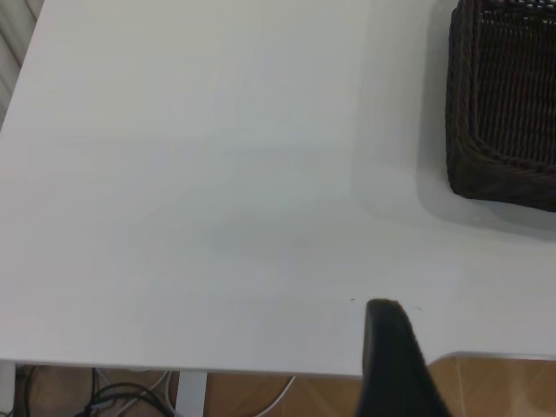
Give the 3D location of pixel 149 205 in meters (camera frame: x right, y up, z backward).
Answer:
(-0.130, 0.009, -0.519)

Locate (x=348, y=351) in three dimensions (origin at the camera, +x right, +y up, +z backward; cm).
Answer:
(5.6, -11.9, -46.3)

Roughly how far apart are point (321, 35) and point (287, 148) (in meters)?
0.160

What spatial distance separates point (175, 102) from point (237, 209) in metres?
0.145

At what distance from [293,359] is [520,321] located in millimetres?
208

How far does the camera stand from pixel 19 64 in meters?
0.627

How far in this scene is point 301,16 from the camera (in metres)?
0.630

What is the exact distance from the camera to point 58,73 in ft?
1.911

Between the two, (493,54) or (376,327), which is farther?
(493,54)

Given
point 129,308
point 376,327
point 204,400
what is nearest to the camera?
point 376,327

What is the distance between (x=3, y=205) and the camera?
20.24 inches

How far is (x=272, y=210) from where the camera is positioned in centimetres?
52.1

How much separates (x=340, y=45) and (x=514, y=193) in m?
0.258

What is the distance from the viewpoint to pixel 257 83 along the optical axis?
58.6 centimetres

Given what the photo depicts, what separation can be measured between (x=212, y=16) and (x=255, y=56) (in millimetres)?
78

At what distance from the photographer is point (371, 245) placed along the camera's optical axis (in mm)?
509

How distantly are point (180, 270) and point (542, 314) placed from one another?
402 millimetres

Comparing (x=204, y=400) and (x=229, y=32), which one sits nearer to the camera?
(x=229, y=32)

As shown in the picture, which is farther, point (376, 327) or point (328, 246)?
point (328, 246)

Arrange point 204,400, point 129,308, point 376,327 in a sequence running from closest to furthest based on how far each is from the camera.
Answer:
point 376,327
point 129,308
point 204,400

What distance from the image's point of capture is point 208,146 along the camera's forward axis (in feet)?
1.805

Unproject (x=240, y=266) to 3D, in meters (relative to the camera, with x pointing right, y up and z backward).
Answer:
(-0.041, -0.048, -0.495)

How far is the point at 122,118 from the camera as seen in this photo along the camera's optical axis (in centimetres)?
56.1
